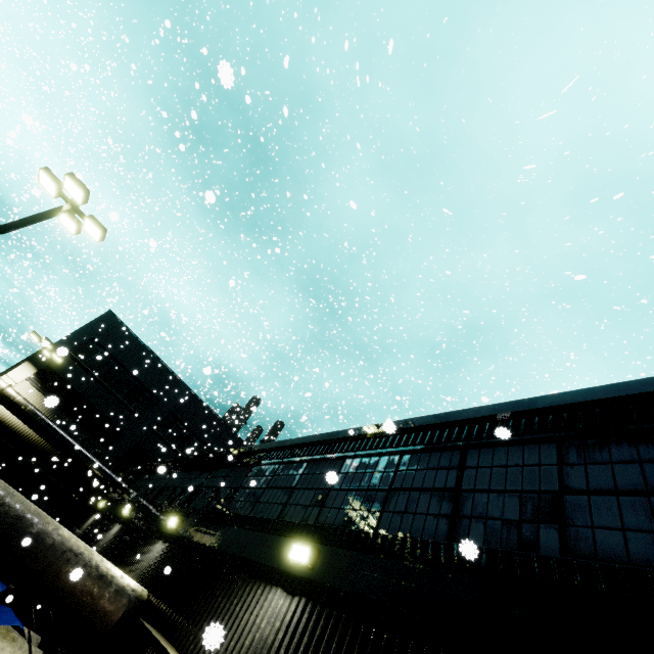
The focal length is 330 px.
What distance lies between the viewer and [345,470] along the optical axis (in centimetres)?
642

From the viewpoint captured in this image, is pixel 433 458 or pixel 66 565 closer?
pixel 433 458

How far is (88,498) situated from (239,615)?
2294 cm

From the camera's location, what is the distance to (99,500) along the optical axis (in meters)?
19.7

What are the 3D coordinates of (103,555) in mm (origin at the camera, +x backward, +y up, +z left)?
(-11406, -7967, 7788)

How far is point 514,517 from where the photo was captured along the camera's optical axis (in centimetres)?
371

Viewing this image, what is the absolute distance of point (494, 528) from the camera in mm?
3758

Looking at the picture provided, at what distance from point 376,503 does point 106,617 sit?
6.25 metres

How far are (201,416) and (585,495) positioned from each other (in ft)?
93.9

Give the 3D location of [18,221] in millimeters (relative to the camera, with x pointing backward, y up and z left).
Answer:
(-9375, 3032, 8833)

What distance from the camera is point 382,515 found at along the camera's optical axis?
4961 mm

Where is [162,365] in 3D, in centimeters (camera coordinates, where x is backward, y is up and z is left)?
(-2734, -320, 1371)

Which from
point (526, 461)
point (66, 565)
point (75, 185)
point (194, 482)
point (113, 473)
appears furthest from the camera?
point (113, 473)

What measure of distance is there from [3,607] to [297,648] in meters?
9.37

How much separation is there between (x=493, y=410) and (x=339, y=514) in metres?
3.07

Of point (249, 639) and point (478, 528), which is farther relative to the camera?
point (249, 639)

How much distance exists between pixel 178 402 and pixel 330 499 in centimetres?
2467

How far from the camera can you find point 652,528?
114 inches

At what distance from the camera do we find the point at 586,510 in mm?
3316

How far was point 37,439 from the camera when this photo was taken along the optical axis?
20.9m

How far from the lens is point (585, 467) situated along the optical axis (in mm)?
3635

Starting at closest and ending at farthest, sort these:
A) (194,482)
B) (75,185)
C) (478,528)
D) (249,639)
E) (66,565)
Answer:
(478,528), (249,639), (66,565), (75,185), (194,482)

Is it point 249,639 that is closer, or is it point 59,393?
point 249,639
